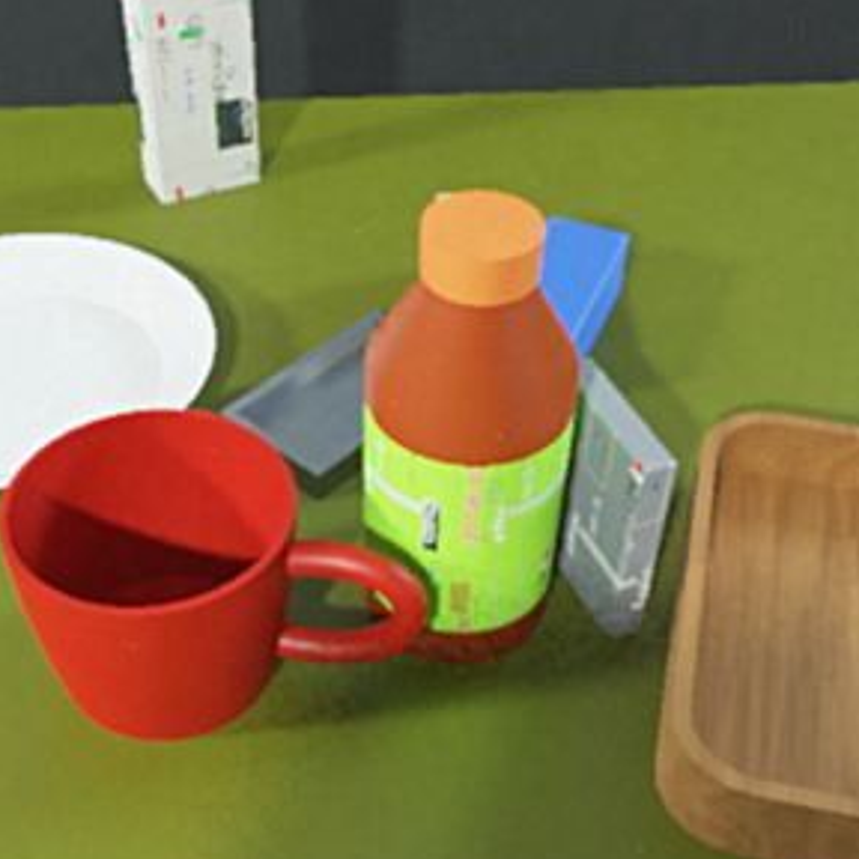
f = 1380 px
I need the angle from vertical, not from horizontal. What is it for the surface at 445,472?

0 deg

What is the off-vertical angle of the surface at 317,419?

90 deg

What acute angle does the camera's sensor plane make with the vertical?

41 deg

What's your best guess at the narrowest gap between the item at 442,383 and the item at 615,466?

0.007 metres

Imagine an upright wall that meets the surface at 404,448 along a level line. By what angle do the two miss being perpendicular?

90 deg

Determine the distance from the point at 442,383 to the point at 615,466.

0.066 metres

